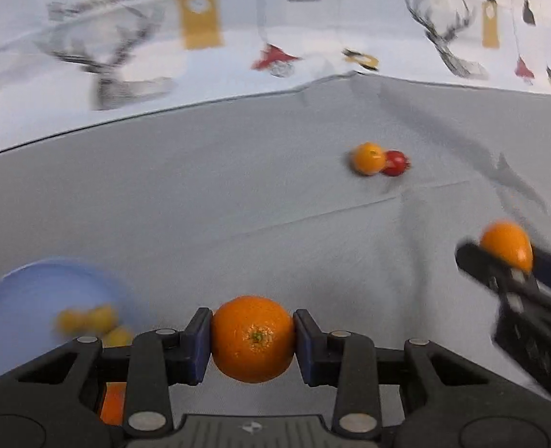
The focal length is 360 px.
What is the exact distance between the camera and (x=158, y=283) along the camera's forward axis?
303mm

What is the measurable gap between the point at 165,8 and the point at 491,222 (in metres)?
0.528

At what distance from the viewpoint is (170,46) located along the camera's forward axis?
0.483 meters

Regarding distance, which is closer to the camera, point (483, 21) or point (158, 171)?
point (158, 171)

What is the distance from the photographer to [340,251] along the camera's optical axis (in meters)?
0.340

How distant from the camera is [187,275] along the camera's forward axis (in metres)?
0.311

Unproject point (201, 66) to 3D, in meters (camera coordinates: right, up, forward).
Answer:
(-0.105, 0.230, 0.479)

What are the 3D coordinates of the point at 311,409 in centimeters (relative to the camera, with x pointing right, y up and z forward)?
(3.0, -14.5, 25.4)

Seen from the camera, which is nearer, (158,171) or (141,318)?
(141,318)

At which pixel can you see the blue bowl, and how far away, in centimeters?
(0, 294), 25.2 centimeters

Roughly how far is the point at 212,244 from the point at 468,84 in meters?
0.545

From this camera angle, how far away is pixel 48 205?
1.089ft

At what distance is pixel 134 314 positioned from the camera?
262mm

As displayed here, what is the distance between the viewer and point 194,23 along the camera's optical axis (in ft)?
1.552

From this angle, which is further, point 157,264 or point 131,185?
point 131,185

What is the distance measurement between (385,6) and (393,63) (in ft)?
0.384

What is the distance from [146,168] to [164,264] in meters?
0.122

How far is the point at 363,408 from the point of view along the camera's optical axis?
65 millimetres
